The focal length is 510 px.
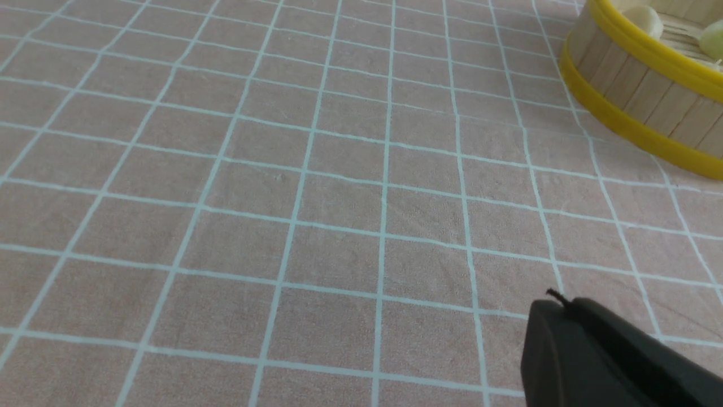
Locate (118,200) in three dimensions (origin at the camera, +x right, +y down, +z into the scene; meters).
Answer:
(-0.129, -0.005, 0.268)

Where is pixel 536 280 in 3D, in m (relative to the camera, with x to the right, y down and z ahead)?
(0.096, 0.039, 0.287)

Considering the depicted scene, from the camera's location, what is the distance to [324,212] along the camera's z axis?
29.0 cm

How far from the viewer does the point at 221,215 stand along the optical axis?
274 mm

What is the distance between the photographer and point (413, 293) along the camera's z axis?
0.263 metres

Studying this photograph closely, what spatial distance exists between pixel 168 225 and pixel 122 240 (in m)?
0.022

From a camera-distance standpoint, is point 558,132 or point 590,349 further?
point 558,132

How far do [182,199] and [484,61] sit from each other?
0.988 ft

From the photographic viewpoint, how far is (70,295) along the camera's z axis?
225 millimetres

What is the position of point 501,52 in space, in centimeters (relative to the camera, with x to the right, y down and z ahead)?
(12.7, -14.6, 47.5)

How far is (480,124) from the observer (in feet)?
1.262

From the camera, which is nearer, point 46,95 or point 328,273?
point 328,273

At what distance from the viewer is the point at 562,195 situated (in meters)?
0.344

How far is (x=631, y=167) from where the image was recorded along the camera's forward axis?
377 mm

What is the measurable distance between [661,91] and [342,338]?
11.02 inches

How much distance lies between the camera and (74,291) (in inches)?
8.93

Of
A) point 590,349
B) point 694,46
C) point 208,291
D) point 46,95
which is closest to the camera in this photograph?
point 590,349

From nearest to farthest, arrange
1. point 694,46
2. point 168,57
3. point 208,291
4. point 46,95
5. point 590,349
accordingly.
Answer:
1. point 590,349
2. point 208,291
3. point 46,95
4. point 168,57
5. point 694,46

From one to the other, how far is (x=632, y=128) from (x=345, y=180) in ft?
0.734

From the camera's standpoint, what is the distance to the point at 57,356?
8.10 inches

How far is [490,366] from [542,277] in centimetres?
7.2

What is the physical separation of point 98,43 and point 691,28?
1.705ft
